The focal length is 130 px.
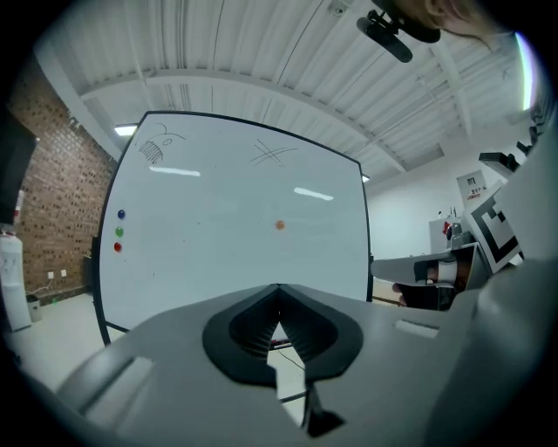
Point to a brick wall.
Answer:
(62, 218)

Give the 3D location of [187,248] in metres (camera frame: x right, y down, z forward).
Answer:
(-0.282, 0.079, 0.355)

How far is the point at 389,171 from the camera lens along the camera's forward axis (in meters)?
2.588

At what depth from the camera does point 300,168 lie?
0.556 m

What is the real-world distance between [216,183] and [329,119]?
1968mm

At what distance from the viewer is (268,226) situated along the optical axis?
45.8cm

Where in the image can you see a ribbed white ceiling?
(261, 52)

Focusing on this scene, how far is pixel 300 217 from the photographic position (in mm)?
510

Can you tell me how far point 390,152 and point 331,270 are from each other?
291.5cm

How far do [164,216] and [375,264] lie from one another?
0.535 metres

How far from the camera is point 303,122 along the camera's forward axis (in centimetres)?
187.6

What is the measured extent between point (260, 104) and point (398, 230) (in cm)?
379.6

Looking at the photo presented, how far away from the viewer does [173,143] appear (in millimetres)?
379

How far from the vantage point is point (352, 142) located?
6.810 ft

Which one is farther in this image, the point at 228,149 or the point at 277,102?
the point at 277,102

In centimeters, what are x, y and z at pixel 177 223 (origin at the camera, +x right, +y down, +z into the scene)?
(-32.1, 0.4, 35.5)

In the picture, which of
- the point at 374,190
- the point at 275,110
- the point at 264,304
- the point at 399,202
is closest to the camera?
the point at 264,304

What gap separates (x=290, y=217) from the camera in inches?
19.48

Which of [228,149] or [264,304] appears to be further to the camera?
[228,149]
